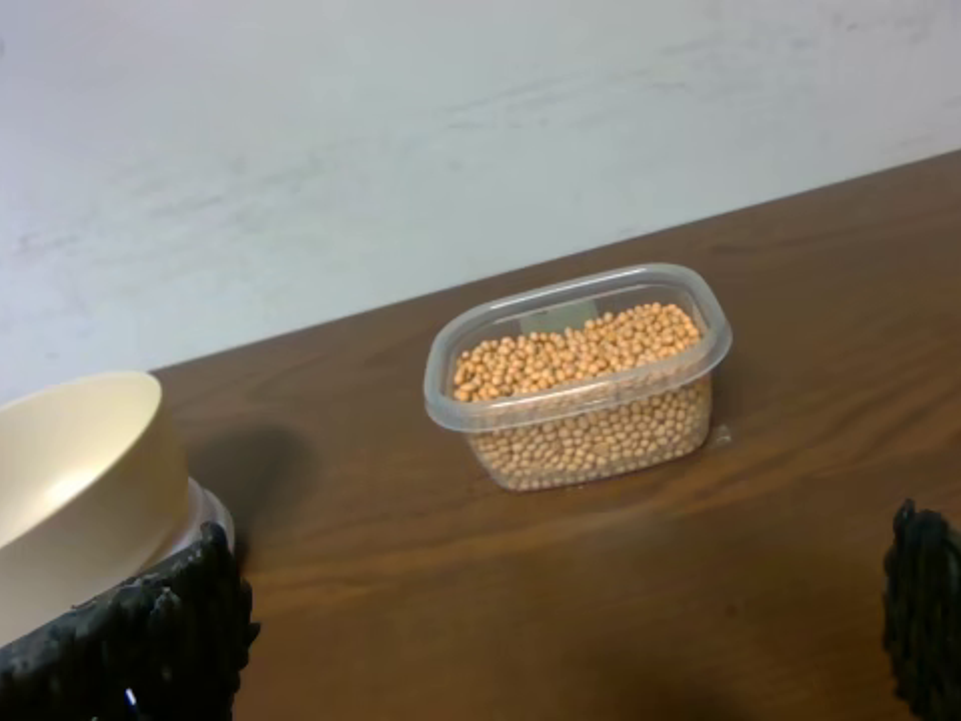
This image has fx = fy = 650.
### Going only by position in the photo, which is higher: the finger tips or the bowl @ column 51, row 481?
The bowl @ column 51, row 481

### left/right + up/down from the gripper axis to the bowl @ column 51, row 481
Left: 30 centimeters, then down: 16 centimeters

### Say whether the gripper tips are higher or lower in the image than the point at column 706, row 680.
Higher

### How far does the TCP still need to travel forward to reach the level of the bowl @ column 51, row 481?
Around 25 centimeters

